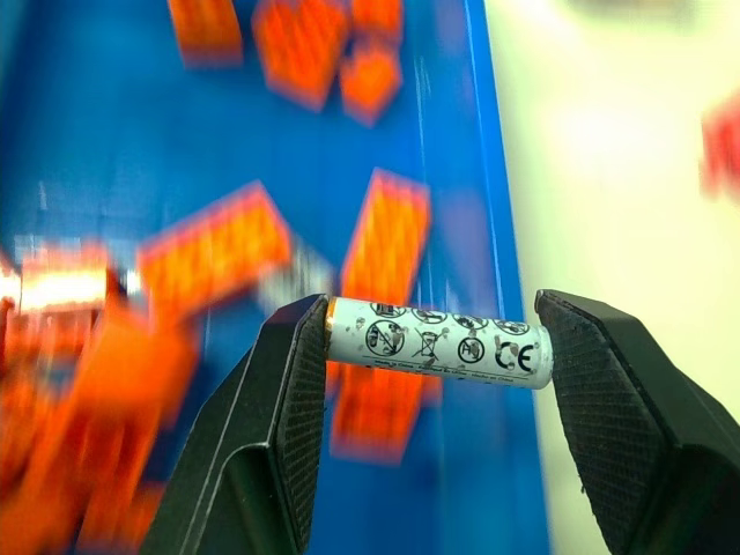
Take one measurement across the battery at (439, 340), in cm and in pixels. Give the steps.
Physical size ≈ 1.3 cm
Edge pixels: (435, 374), (443, 313)
Apparent size = sqrt((443 - 435)^2 + (374 - 313)^2) = 62 px
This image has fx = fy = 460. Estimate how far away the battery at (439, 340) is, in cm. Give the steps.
Distance from the camera = focal length * physical size / apparent size = 460 * 1.3 / 62 = 9.6 cm
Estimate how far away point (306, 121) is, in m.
0.24
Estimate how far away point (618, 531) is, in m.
0.07
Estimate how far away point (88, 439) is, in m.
0.15
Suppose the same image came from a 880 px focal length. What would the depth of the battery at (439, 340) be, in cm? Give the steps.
Distance from the camera = focal length * physical size / apparent size = 880 * 1.3 / 62 = 18.5 cm
